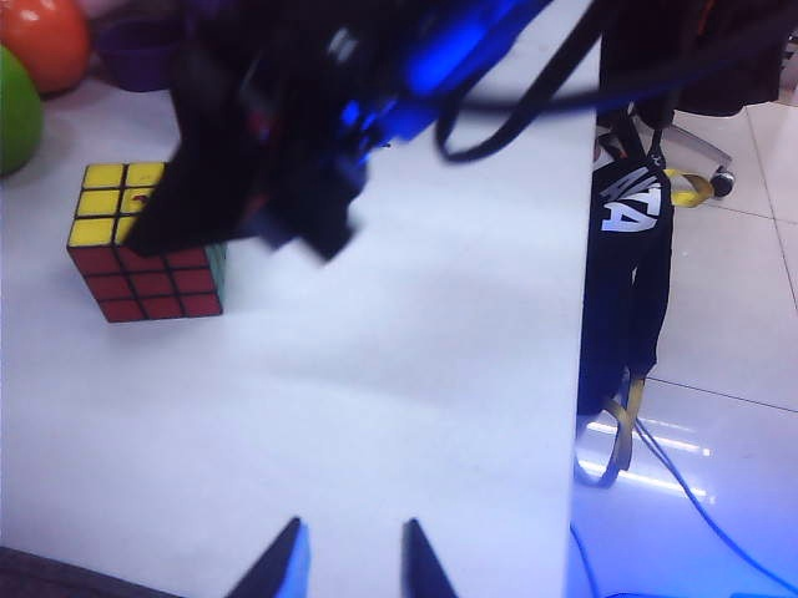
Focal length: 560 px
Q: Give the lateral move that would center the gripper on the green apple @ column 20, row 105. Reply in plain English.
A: The arm's lateral step to align the jaws with the green apple @ column 20, row 105 is 22 centimetres to the left.
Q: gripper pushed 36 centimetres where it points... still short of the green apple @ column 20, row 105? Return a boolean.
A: False
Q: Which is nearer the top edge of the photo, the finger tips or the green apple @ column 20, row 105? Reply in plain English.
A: The green apple @ column 20, row 105 is nearer the top of the photo than the finger tips.
